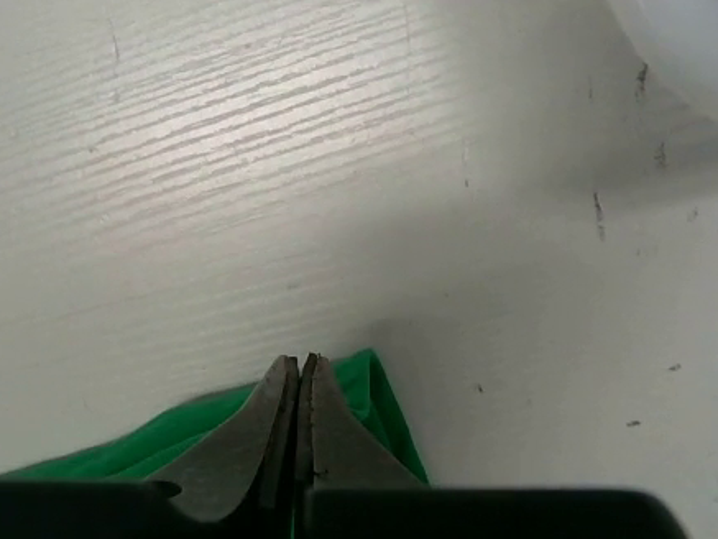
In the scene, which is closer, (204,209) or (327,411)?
(327,411)

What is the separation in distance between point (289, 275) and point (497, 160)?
72 millimetres

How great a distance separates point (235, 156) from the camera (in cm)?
19.7

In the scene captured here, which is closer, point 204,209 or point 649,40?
point 649,40

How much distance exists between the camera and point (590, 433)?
21.0cm

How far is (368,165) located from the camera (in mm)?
198

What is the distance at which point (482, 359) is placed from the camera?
20.6 centimetres

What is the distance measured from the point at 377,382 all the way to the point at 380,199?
5.8 centimetres

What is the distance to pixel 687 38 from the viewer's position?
0.309 ft

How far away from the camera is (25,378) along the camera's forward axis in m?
0.21

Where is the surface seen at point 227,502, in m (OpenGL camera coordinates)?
(-0.014, -0.025, -0.068)

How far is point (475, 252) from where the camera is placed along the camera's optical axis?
0.662ft

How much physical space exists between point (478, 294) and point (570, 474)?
2.69 inches

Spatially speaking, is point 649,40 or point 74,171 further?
point 74,171

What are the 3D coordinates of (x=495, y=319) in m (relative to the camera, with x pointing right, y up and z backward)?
(0.043, -0.016, -0.205)

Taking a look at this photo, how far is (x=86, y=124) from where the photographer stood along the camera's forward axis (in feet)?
0.64

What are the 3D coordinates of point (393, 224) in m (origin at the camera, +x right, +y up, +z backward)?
(0.010, 0.014, -0.200)

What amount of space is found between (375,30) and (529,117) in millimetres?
53

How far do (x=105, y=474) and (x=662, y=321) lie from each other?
187 mm

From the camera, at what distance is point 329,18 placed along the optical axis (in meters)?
0.19

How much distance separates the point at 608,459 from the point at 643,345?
39 mm
